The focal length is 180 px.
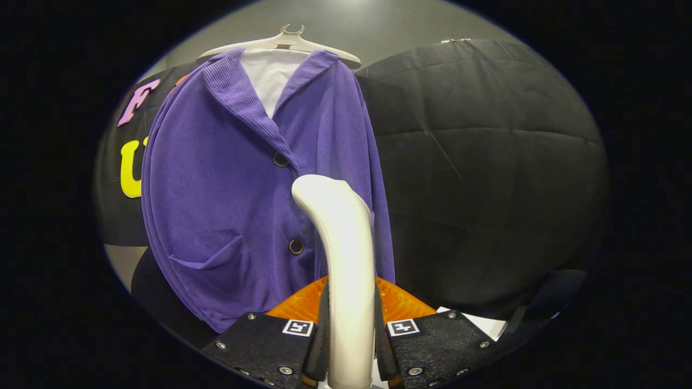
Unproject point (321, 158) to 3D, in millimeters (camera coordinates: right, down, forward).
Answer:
(-35, -60, 204)

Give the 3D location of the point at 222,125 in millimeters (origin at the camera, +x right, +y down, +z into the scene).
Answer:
(-141, -97, 139)

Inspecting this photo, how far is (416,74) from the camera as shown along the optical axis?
0.56m

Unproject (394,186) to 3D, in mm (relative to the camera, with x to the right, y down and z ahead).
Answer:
(180, -70, 716)

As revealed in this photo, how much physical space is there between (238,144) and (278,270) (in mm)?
170

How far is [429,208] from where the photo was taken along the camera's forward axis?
0.60m

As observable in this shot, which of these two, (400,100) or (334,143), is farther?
(400,100)

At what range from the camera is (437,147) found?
551 mm

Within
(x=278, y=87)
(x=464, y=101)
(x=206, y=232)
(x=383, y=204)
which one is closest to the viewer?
(x=206, y=232)

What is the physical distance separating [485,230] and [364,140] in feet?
1.64

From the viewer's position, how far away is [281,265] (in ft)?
0.60

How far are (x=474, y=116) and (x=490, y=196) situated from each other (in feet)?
1.00

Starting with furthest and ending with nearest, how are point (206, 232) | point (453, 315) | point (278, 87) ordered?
point (278, 87) > point (206, 232) > point (453, 315)

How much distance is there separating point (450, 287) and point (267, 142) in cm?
75.3

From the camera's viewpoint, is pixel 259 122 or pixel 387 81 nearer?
pixel 259 122

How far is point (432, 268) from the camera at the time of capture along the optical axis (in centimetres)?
59.1

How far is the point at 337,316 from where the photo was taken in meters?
0.09

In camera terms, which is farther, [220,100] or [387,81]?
[387,81]

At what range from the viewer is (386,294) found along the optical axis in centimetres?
10.5

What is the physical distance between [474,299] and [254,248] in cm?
74.9

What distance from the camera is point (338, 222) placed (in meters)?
0.13

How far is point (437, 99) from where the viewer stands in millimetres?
514

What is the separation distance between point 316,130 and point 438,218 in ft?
1.76
